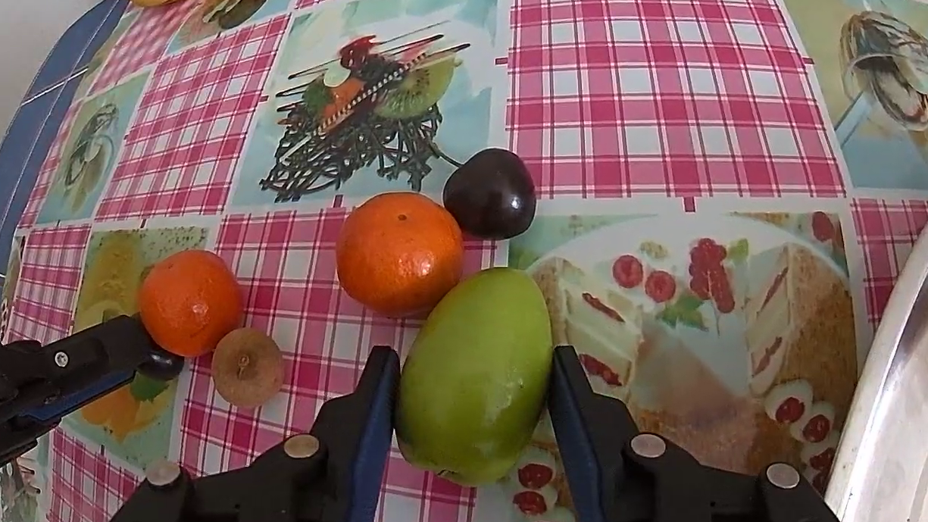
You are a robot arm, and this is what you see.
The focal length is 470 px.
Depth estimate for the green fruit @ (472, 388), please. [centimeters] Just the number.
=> 9.7
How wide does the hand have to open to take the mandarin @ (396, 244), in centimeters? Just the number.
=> 3.4
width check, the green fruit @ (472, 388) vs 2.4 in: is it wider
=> Nope.
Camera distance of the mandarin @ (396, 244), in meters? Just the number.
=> 0.120
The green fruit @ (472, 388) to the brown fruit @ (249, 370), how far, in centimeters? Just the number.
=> 7.5
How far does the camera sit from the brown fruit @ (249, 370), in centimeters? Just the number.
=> 12.7
